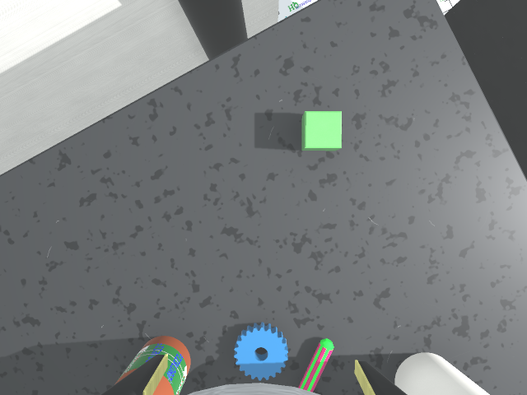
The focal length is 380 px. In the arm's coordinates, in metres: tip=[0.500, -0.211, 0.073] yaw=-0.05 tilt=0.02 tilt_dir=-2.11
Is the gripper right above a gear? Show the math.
Gear: pixel (257, 360)
Going straight down, the gripper lands at: (265, 270)
Offset right in the image ≈ -0.005 m
Offset up in the image ≈ -0.071 m
Image right, in the arm's axes = (cos(yaw), sin(yaw)) = (cos(-0.05), sin(-0.05)) = (0.999, -0.050)
Image up, in the arm's axes = (-sin(yaw), cos(yaw)) = (0.050, 0.999)
Move = offset right × image right + offset up × image up = -0.005 × (0.999, -0.050) + (-0.071) × (0.050, 0.999) = (-0.009, -0.071) m
Goal = tip + move = (0.500, -0.211) + (-0.009, -0.071) = (0.491, -0.282) m
Distance to move = √((-0.009)² + (-0.071)²) = 0.072 m
Lined up (within 0.02 m)? 0.072 ≥ 0.02, so no
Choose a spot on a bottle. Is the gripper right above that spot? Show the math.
Bottle: pixel (175, 363)
Going straight down, the gripper lands at: (265, 270)
Offset right in the image ≈ -0.067 m
Offset up in the image ≈ -0.065 m
Image right, in the arm's axes = (cos(yaw), sin(yaw)) = (cos(-0.05), sin(-0.05)) = (0.999, -0.050)
Image up, in the arm's axes = (-sin(yaw), cos(yaw)) = (0.050, 0.999)
Move = offset right × image right + offset up × image up = -0.067 × (0.999, -0.050) + (-0.065) × (0.050, 0.999) = (-0.070, -0.062) m
Goal = tip + move = (0.500, -0.211) + (-0.070, -0.062) = (0.430, -0.273) m
Distance to move = √((-0.070)² + (-0.062)²) = 0.094 m
Lined up (within 0.02 m)? 0.094 ≥ 0.02, so no
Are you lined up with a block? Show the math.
Block: pixel (321, 131)
Going straight down, the gripper lands at: (265, 270)
Offset right in the image ≈ 0.037 m
Offset up in the image ≈ 0.113 m
Image right, in the arm's axes = (cos(yaw), sin(yaw)) = (cos(-0.05), sin(-0.05)) = (0.999, -0.050)
Image up, in the arm's axes = (-sin(yaw), cos(yaw)) = (0.050, 0.999)
Move = offset right × image right + offset up × image up = 0.037 × (0.999, -0.050) + 0.113 × (0.050, 0.999) = (0.043, 0.111) m
Goal = tip + move = (0.500, -0.211) + (0.043, 0.111) = (0.543, -0.100) m
Distance to move = √(0.043² + 0.111²) = 0.119 m
Lined up (within 0.02 m)? 0.119 ≥ 0.02, so no
